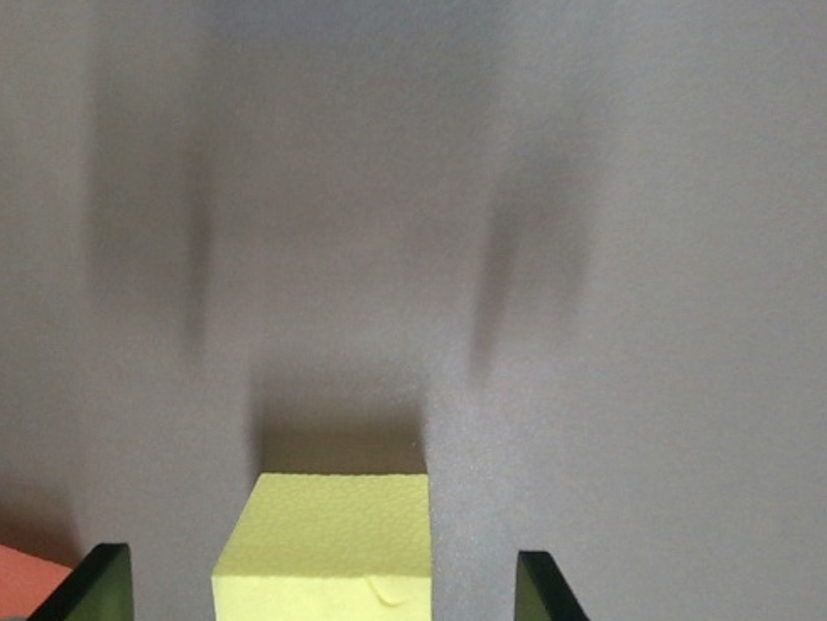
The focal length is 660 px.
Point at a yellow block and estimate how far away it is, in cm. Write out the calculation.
Location: (324, 599)
Opposite edges: (215, 602), (431, 602)
Span in the image = 431 − 215 = 216 px
Physical span ≈ 5.8 cm
Depth = focal length × physical span / span in the image = 660 × 5.8 / 216 = 17.7 cm
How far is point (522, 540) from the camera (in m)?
0.231
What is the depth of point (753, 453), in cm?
21.6
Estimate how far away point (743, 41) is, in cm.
18.5
